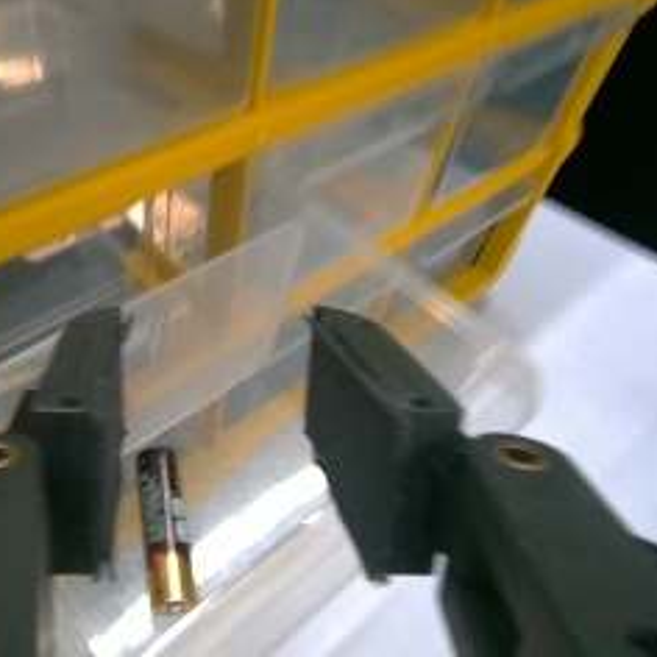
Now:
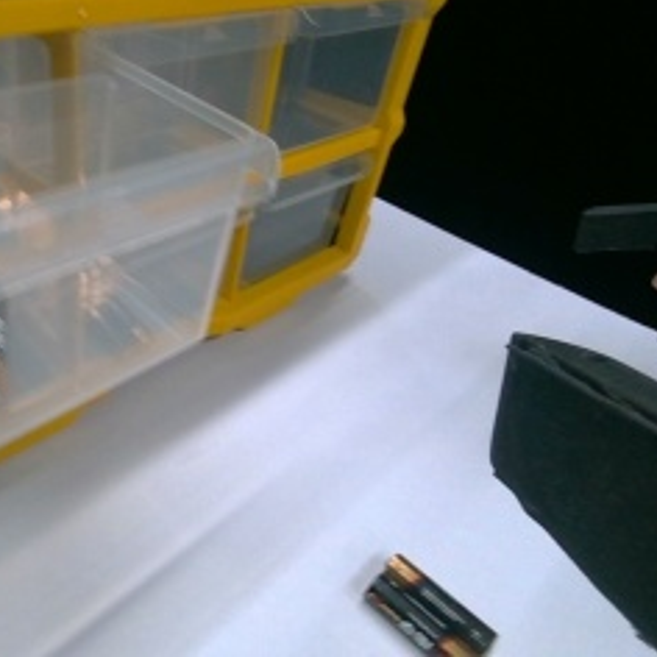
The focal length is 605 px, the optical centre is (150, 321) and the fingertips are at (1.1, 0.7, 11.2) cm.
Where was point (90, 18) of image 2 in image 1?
[269, 139]
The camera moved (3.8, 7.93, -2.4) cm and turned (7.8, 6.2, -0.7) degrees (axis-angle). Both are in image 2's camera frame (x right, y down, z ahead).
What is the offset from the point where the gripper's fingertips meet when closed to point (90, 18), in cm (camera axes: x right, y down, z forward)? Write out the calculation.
In image 1: (269, 139)
Lens distortion: small
Corrected for the turn = (269, 139) rotated by (-7.8, -6.2, 0.7) degrees = (201, 229)
Parallax in y = 229 − 18 = 211 px
Pixels from centre = 229 − 321 = -92 px
Depth = (focal length × move down − pixels from centre × move ahead) / parallax = (605 × 7.93 − (-92) × (-2.4)) / 211 = (4797.65 − 220.8) / 211 = 4576.85 / 211 = 21.7 cm
Right of the camera = (x − centre x) × depth / focal length = (90 − 150) × 21.7 / 605 = -2.2 cm
Down from the camera = (y − centre y) × depth / focal length = (18 − 321) × 21.7 / 605 = -10.9 cm
From the fingertips = (right, down, depth) − fingertips = (-2.2, -10.9, 21.7) − (1.1, 0.7, 11.2) = (-3.3, -11.6, 10.5) cm
Between the fingers? no
